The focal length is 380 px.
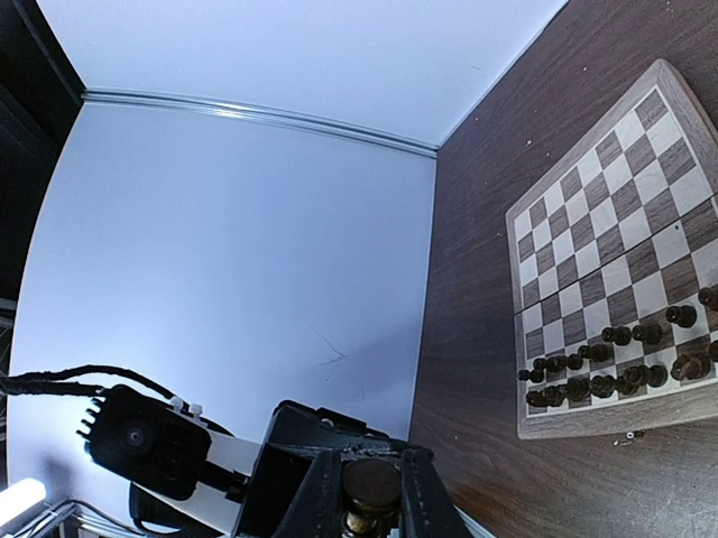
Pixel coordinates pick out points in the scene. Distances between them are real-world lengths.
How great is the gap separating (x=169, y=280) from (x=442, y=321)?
55.8 centimetres

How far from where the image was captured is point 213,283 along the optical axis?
0.751 meters

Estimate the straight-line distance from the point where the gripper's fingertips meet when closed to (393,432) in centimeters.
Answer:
73.3

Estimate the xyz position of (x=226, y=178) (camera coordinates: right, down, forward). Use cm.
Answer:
(-31.1, -19.6, 80.3)

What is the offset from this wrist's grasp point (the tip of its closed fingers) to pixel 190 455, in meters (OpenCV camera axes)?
(-0.074, 0.024, 0.041)

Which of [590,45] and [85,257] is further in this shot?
[85,257]

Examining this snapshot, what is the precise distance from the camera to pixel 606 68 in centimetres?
32.8

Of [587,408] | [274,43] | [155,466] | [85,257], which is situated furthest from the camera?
[85,257]

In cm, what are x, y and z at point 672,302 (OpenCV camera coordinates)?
(22.3, 2.6, 21.3)

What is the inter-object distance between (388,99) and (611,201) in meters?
0.583

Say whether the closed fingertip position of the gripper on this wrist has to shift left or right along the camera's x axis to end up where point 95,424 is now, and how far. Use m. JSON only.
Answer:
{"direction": "left", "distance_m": 0.108}

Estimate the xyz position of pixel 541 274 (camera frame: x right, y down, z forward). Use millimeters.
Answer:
(192, 9, 383)

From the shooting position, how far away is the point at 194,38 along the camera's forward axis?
2.006 feet

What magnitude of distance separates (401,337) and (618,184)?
0.584 metres

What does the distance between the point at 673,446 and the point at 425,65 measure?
690 mm

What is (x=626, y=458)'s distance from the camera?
0.781ft

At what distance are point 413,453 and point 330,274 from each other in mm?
727

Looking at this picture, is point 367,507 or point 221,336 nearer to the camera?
point 367,507

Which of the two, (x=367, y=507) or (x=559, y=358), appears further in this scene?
(x=559, y=358)

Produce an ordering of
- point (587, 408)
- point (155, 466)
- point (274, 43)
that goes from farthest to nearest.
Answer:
point (274, 43), point (587, 408), point (155, 466)

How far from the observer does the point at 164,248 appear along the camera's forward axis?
0.741 metres

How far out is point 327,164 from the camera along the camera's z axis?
2.843 feet

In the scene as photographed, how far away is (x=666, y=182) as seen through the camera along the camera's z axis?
0.229 m

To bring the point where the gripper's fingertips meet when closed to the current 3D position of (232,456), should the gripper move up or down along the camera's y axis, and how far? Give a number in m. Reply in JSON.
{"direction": "down", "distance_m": 0.038}

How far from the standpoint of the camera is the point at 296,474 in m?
0.149

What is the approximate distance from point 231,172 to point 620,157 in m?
0.759

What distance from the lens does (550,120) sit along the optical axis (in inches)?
17.22
